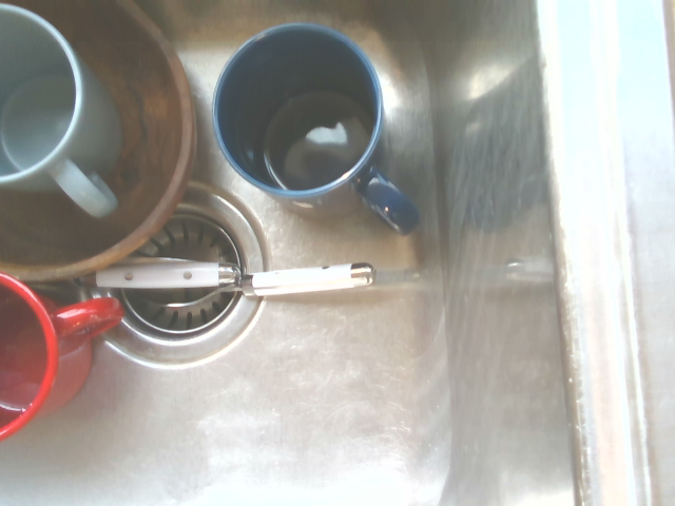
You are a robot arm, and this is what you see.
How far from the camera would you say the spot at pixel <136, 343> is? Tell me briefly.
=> About 39.9 cm.
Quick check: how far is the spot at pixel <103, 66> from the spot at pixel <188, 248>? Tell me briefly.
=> About 12.0 cm, straight-line.
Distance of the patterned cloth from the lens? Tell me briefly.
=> I'd need a view that shows the patterned cloth, and this one doesn't.
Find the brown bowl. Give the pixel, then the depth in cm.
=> <149, 158>, 39.6 cm
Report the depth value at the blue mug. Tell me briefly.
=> Around 39.0 cm.
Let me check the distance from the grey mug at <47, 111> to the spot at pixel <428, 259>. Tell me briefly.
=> Close to 24.4 cm.
